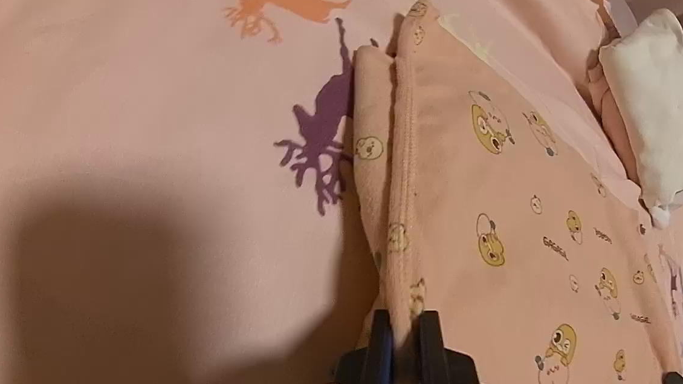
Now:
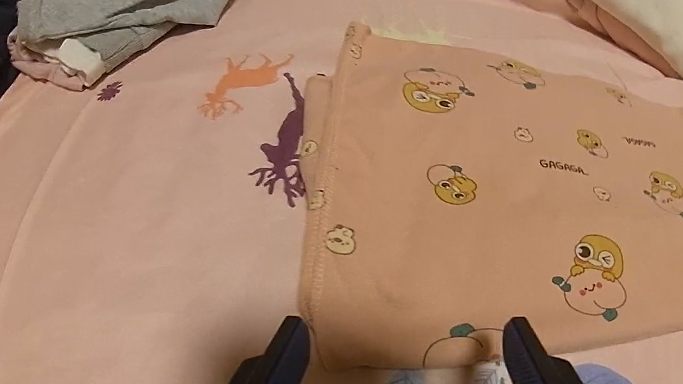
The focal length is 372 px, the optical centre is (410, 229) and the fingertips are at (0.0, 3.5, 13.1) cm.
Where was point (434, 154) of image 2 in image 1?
[483, 201]
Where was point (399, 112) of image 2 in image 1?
[465, 139]
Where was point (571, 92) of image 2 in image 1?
[571, 168]
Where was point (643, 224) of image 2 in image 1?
[592, 318]
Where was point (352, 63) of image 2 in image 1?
[412, 48]
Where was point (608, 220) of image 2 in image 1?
[576, 311]
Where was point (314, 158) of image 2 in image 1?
[380, 166]
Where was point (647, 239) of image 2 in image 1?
[592, 333]
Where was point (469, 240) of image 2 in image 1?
[489, 305]
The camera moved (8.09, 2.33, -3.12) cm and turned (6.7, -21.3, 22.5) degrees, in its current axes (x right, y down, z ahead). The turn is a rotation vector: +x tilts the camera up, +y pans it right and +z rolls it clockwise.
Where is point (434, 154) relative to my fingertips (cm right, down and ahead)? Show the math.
In image 1: (483, 201)
Lens distortion: small
With the camera's turn undone = (483, 201) rotated by (-6.7, 21.3, -22.5) degrees = (630, 184)
Parallax in x = 630 − 434 = 196 px
Pixels from centre = 630 − 410 = 220 px
Depth = (focal length × move right − pixels from centre × move ahead) / parallax = (372 × 8.09 − 220 × (-3.12)) / 196 = (3009.48 − (-686.4)) / 196 = 3695.88 / 196 = 18.9 cm
Right of the camera = (x − centre x) × depth / focal length = (434 − 410) × 18.9 / 372 = 1.2 cm
Down from the camera = (y − centre y) × depth / focal length = (154 − 229) × 18.9 / 372 = -3.8 cm
From the fingertips = (right, down, depth) − fingertips = (1.2, -3.8, 18.9) − (0.0, 3.5, 13.1) = (1.2, -7.3, 5.8) cm
Between the fingers? no
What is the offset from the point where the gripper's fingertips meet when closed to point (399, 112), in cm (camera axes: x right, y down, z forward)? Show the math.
In image 1: (465, 139)
Lens distortion: small
With the camera's turn undone = (465, 139) rotated by (-6.7, 21.3, -22.5) degrees = (578, 132)
Parallax in x = 578 − 399 = 179 px
Pixels from centre = 578 − 410 = 168 px
Depth = (focal length × move right − pixels from centre × move ahead) / parallax = (372 × 8.09 − 168 × (-3.12)) / 179 = (3009.48 − (-524.16)) / 179 = 3533.64 / 179 = 19.7 cm
Right of the camera ≈ -0.6 cm
Down from the camera ≈ -6.4 cm
From the fingertips = (right, down, depth) − fingertips = (-0.6, -6.4, 19.7) − (0.0, 3.5, 13.1) = (-0.6, -9.9, 6.6) cm
Between the fingers? no
